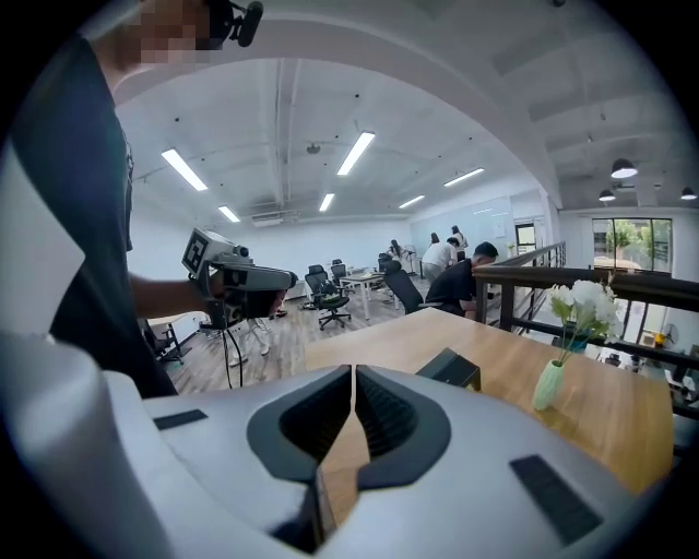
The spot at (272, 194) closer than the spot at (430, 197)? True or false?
true
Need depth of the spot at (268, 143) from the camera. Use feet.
6.9
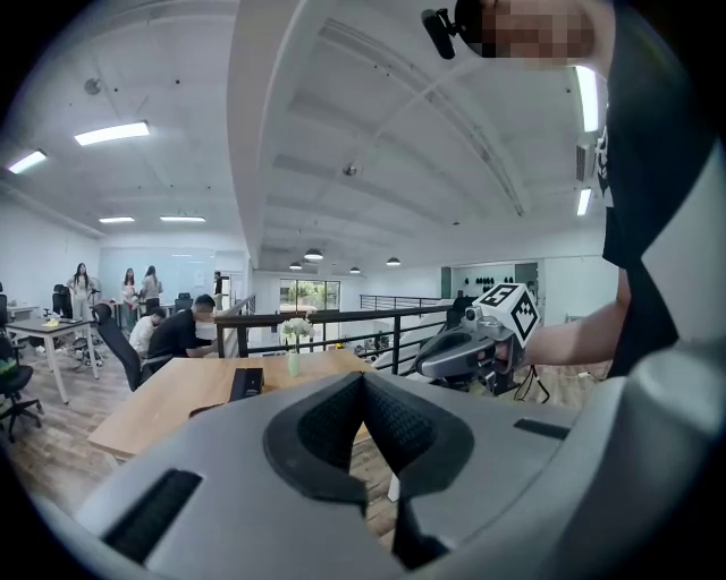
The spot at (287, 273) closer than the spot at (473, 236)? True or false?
false
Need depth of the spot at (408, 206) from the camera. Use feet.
14.2
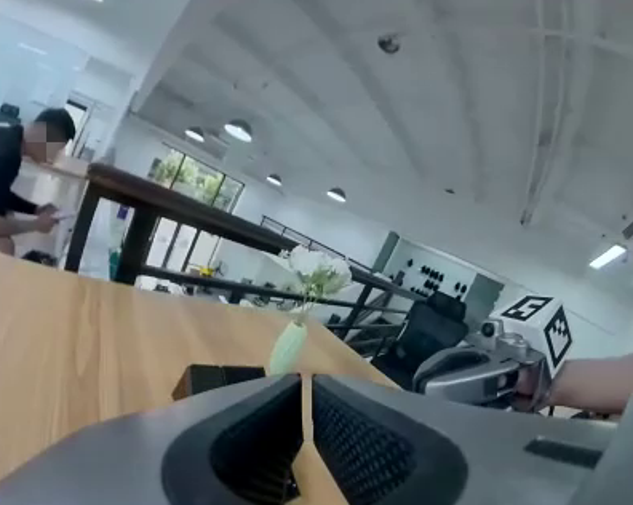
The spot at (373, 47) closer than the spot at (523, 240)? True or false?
true
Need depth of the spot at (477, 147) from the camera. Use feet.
11.4
